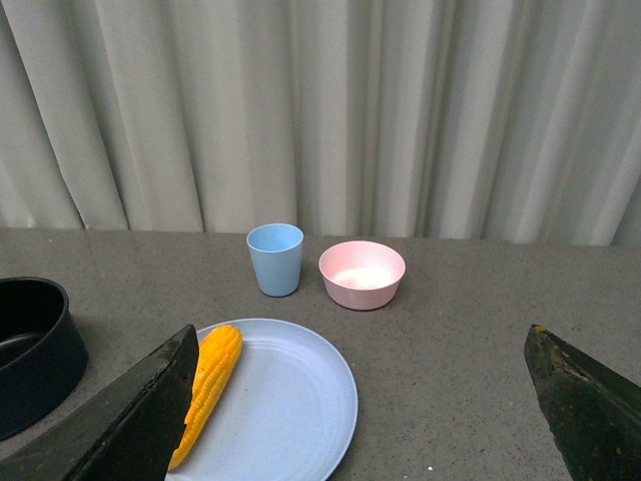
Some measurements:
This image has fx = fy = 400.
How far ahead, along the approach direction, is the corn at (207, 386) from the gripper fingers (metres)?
Something like 0.186 metres.

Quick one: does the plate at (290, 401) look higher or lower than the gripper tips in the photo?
The plate at (290, 401) is lower in the photo.

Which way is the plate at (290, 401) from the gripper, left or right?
Should be left.

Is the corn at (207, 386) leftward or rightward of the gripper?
Left, judging by the image.

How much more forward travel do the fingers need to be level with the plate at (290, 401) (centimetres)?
About 19.9 centimetres, forward only.

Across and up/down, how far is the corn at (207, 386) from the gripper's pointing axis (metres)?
It's 0.117 metres to the left and 0.239 metres down.

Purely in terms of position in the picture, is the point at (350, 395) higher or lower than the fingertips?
In the picture, the point at (350, 395) appears lower than the fingertips.

